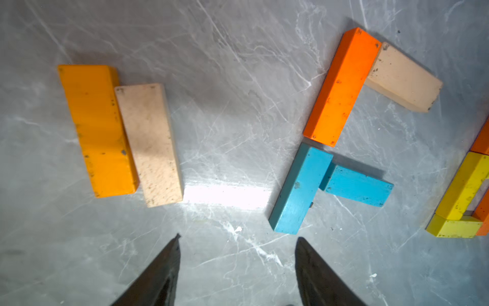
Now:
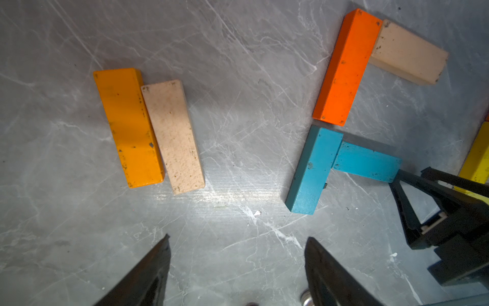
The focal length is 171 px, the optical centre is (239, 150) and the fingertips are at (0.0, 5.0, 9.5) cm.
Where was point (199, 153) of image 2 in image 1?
[178, 164]
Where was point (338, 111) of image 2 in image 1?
[330, 131]
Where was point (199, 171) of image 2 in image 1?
[176, 184]
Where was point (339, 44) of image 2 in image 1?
[336, 62]
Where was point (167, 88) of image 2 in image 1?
[145, 91]
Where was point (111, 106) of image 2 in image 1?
[78, 107]
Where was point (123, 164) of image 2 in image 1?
[89, 172]
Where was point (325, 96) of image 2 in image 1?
[317, 114]
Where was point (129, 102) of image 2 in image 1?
[100, 103]
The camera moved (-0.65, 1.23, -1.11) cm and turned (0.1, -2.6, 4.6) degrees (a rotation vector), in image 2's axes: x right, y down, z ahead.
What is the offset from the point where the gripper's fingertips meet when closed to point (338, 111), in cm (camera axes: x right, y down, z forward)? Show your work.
Match in image 1: (330, 131)
Lens distortion: small, but non-square pixels can throw off triangulation
Depth by eye ≈ 16.4 cm
Right of the camera ≈ 9.5 cm
Down from the camera ≈ -3.5 cm
Offset = (right, down, depth) - fingertips = (9.5, -3.5, 16.4) - (0.0, 5.0, 9.5) = (9.5, -8.5, 6.9) cm
Is that point where the fingertips would close? no
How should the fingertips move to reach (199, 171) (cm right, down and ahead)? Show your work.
Match in image 1: (176, 184)
Lens distortion: small
Without the rotation = (176, 184) rotated by (-0.1, 2.6, -4.6) degrees = (188, 188)
Parallax in y = 188 - 171 = 17 px
Pixels from centre = 188 - 150 = 38 px
Depth = (focal length · move down - pixels from centre · move ahead) / parallax = (171 · 1.23 - 38 · (-1.11)) / 17 = (210.33 - (-42.18)) / 17 = 252.51 / 17 = 14.9 cm
Right of the camera = (x - centre x) · depth / focal length = (199 - 239) · 14.9 / 171 = -3.5 cm
Down from the camera = (y - centre y) · depth / focal length = (171 - 150) · 14.9 / 171 = 1.8 cm
Offset = (right, down, depth) - fingertips = (-3.5, 1.8, 14.9) - (0.0, 5.0, 9.5) = (-3.5, -3.2, 5.4) cm
Is that point where the fingertips would close? no
